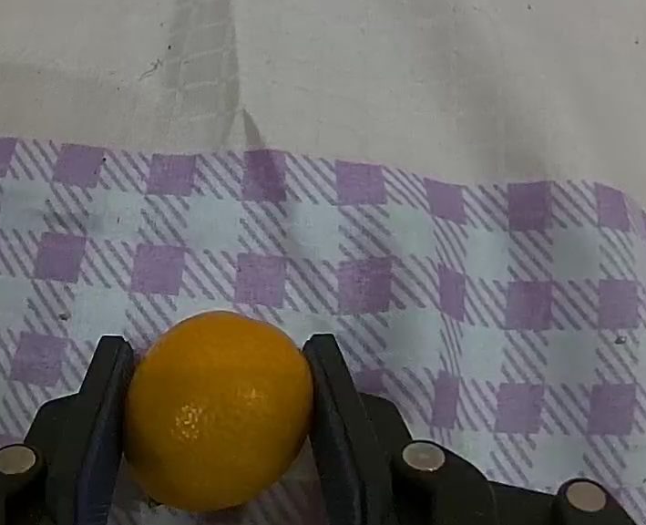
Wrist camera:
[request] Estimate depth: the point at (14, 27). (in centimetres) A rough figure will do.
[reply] Roughly 15 centimetres.
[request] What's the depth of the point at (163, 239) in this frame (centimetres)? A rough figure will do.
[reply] About 13 centimetres from the camera.
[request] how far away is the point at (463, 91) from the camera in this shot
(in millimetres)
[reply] Its depth is about 156 millimetres.
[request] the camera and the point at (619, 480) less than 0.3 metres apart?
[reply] Yep.
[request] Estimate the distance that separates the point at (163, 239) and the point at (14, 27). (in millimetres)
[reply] ~90 millimetres
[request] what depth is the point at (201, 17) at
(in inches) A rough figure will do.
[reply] Its depth is about 6 inches.
